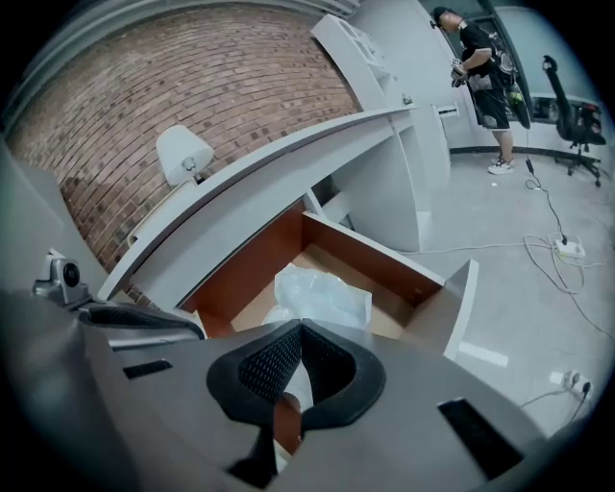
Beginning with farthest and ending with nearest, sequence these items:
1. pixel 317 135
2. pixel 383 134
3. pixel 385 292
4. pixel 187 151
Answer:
pixel 383 134 > pixel 187 151 > pixel 385 292 > pixel 317 135

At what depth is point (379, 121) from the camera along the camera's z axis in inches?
14.80

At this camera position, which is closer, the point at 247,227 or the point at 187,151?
the point at 247,227

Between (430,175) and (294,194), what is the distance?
1470 mm

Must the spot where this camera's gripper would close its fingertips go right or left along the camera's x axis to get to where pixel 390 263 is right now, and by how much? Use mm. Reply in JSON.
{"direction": "right", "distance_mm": 138}

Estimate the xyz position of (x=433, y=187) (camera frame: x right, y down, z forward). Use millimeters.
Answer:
(1185, -548, 1039)

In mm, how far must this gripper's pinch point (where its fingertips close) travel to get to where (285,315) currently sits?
17

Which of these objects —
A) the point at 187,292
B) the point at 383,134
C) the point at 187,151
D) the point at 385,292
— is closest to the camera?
the point at 187,292

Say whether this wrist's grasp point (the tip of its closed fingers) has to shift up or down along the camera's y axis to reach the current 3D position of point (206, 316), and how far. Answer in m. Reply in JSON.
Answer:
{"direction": "down", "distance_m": 0.073}

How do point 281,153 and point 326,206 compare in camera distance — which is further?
point 326,206

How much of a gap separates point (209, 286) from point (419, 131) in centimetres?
159.8

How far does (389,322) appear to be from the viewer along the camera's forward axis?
0.221 meters

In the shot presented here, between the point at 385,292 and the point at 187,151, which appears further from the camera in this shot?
the point at 187,151

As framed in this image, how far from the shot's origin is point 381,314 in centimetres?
23.3

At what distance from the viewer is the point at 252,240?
0.238 metres

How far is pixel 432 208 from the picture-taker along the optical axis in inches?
35.16

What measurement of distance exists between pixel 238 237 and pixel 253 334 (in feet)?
0.551

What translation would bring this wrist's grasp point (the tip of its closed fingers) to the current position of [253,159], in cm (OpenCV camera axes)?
(-5.3, -15.3, 4.1)

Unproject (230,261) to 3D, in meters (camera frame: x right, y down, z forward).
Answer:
(-0.124, 0.024, 0.223)

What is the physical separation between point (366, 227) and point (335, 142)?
2.327 ft

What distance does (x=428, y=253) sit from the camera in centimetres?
68.3

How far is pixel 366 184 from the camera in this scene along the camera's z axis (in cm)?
69.9

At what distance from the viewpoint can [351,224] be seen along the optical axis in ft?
3.304

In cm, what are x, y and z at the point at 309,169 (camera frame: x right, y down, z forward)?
(0.8, -15.1, 26.5)

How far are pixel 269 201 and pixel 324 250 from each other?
17.6 cm

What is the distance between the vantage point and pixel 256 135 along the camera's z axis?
2.129ft

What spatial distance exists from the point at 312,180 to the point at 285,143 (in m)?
0.115
